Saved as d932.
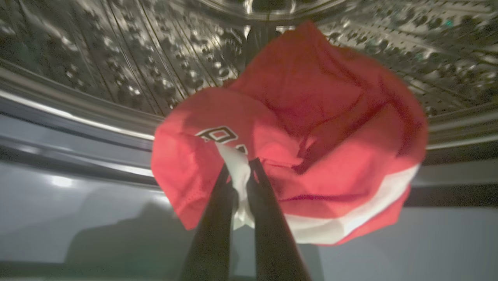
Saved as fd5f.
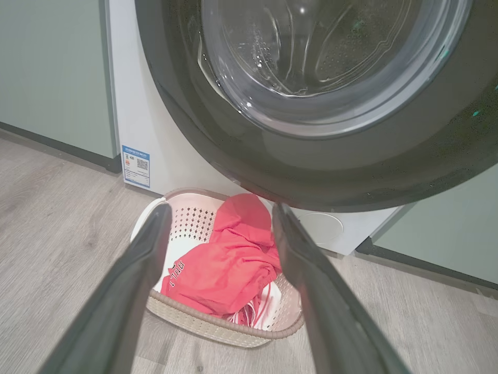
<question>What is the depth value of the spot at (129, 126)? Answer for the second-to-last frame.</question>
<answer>13.5cm</answer>
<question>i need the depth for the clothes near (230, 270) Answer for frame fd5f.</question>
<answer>45.1cm</answer>
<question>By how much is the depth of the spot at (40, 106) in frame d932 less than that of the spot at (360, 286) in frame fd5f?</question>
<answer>54.8cm</answer>
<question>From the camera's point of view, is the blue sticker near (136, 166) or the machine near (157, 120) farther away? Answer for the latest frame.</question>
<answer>the blue sticker</answer>
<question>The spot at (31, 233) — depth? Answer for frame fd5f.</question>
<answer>52.5cm</answer>
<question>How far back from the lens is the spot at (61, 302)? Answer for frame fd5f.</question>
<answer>44.2cm</answer>
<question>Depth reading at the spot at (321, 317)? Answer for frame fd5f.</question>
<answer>6.2cm</answer>
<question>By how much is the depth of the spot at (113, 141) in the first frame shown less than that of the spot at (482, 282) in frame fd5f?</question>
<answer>55.7cm</answer>
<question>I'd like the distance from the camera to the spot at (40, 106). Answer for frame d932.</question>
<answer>11.6cm</answer>
